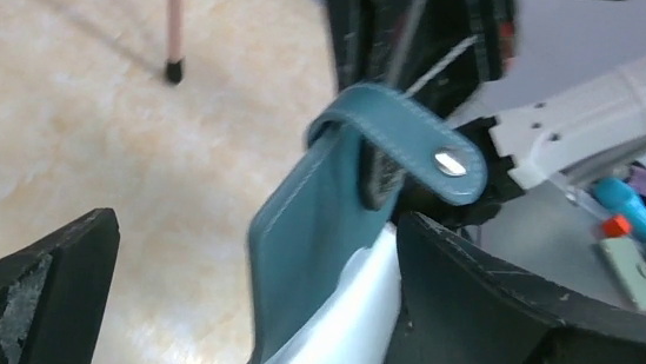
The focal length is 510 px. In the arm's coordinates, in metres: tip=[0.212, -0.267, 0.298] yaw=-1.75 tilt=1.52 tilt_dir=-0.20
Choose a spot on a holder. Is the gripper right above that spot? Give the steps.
Holder: at (312, 231)
Going straight down, the gripper lands at: (253, 225)
Gap right in the picture: about 0.015 m
Gap up in the picture: about -0.002 m
Picture right, in the arm's axes = (cos(yaw), sin(yaw)) = (cos(-1.75), sin(-1.75)) = (-0.178, -0.984)
Picture up, in the arm's axes = (-sin(yaw), cos(yaw)) = (0.984, -0.178)
Move = gap right * picture right + gap up * picture up = 0.015 * (-0.178, -0.984) + (-0.002) * (0.984, -0.178) = (-0.005, -0.014) m
New position = tip + move = (0.212, -0.267) + (-0.005, -0.014) = (0.207, -0.281) m
Distance to move = sqrt((-0.005)^2 + (-0.014)^2) = 0.015 m
Lined up (within 0.02 m)? 0.015 < 0.02, so yes
